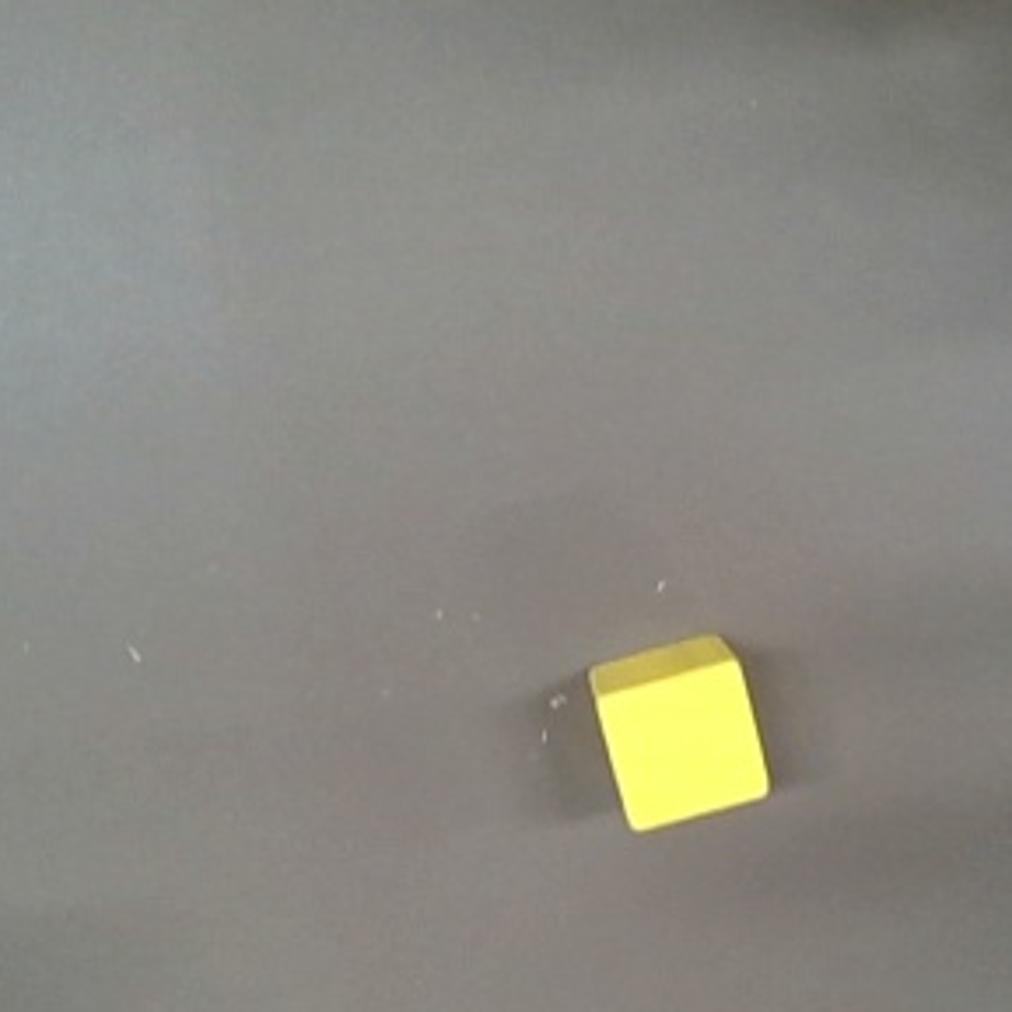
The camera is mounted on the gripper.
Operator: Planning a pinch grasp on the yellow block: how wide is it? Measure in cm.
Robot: 5.0 centimetres.
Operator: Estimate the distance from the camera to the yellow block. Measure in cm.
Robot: 45.0 centimetres.
